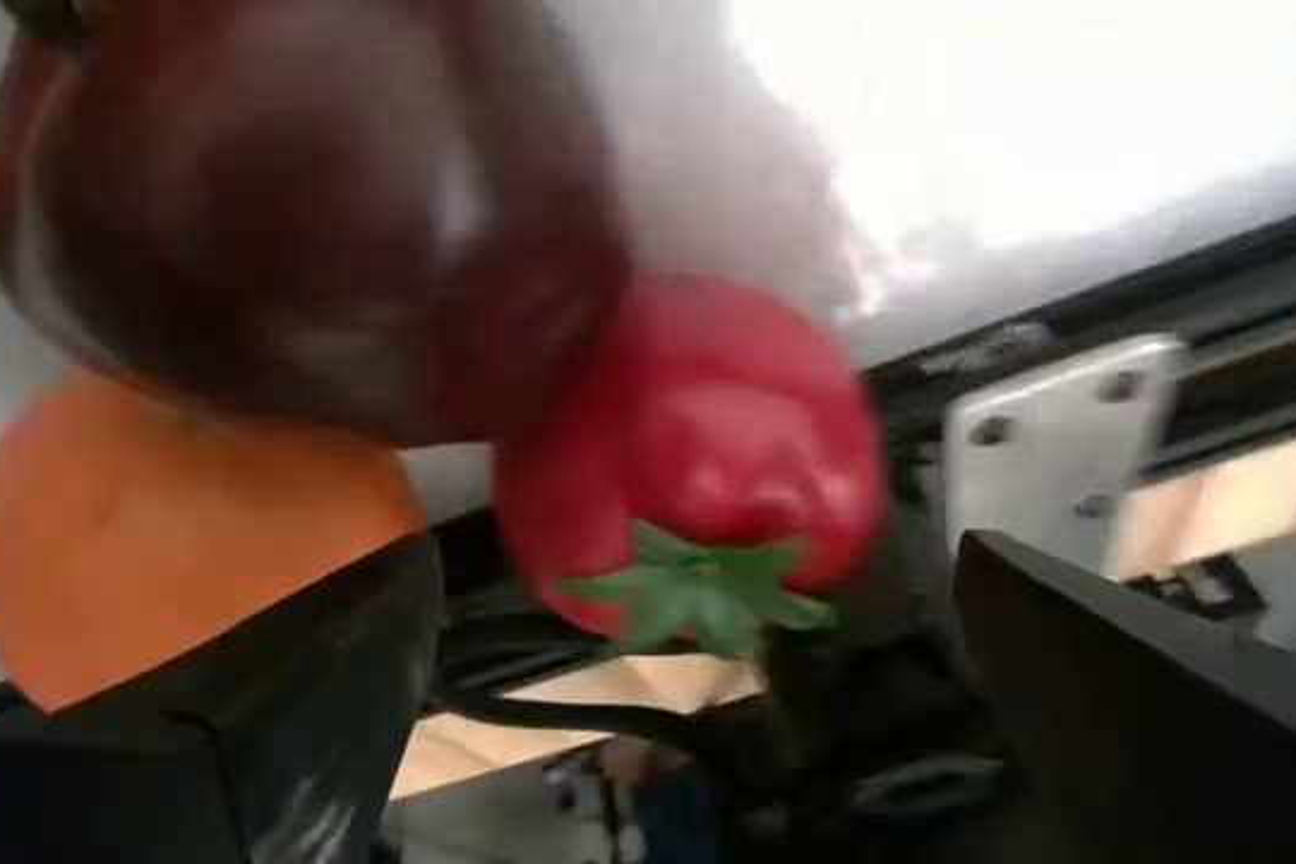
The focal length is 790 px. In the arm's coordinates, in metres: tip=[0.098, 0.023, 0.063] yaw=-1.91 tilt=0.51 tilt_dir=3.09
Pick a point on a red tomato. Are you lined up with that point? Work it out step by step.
Red tomato: at (690, 481)
Going straight down, the gripper lands at: (623, 259)
Error right in the picture ≈ 0.001 m
Error up in the picture ≈ 0.004 m
Picture right, in the arm's axes = (cos(yaw), sin(yaw)) = (cos(-1.91), sin(-1.91)) = (-0.333, -0.943)
Picture up, in the arm's axes = (-sin(yaw), cos(yaw)) = (0.943, -0.333)
Move = error right × picture right + error up × picture up = 0.001 × (-0.333, -0.943) + 0.004 × (0.943, -0.333) = (0.003, -0.002) m
Target = tip + move = (0.098, 0.023) + (0.003, -0.002) = (0.101, 0.021) m
Length of the move = √(0.003² + (-0.002)²) = 0.004 m
Lined up (within 0.02 m)? 0.004 < 0.02, so yes
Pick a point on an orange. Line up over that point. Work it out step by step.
Orange: at (164, 565)
Going straight down, the gripper lands at: (623, 259)
Error right in the picture ≈ -0.075 m
Error up in the picture ≈ -0.001 m
Picture right, in the arm's axes = (cos(yaw), sin(yaw)) = (cos(-1.91), sin(-1.91)) = (-0.333, -0.943)
Picture up, in the arm's axes = (-sin(yaw), cos(yaw)) = (0.943, -0.333)
Move = error right × picture right + error up × picture up = -0.075 × (-0.333, -0.943) + (-0.001) × (0.943, -0.333) = (0.024, 0.071) m
Target = tip + move = (0.098, 0.023) + (0.024, 0.071) = (0.122, 0.094) m
Length of the move = √(0.024² + 0.071²) = 0.075 m
Lined up before the move (within 0.02 m)? 0.075 ≥ 0.02, so no
